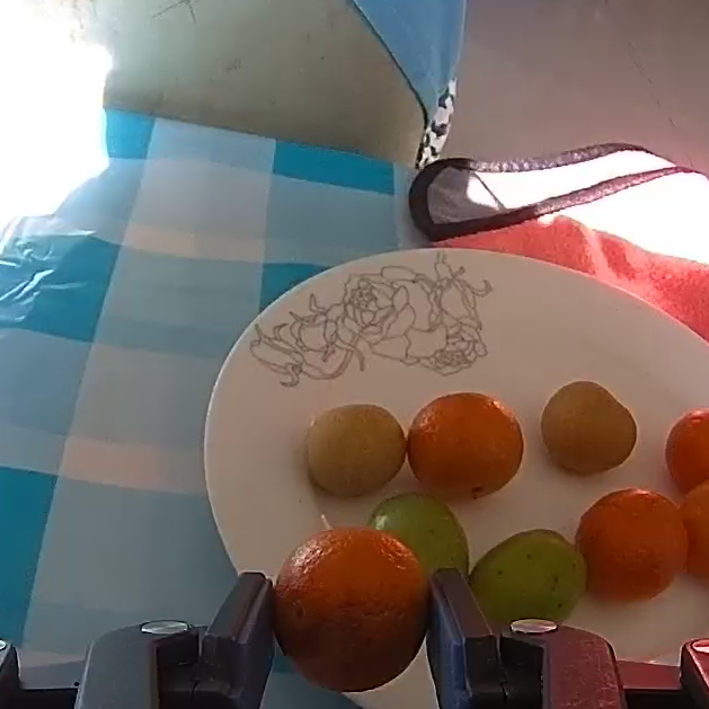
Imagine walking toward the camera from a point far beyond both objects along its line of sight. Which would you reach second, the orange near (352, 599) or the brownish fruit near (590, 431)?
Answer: the orange
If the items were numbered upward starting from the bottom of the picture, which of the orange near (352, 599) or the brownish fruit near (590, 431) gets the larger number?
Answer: the brownish fruit
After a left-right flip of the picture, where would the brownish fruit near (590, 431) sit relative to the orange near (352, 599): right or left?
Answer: left
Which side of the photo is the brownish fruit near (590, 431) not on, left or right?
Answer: left
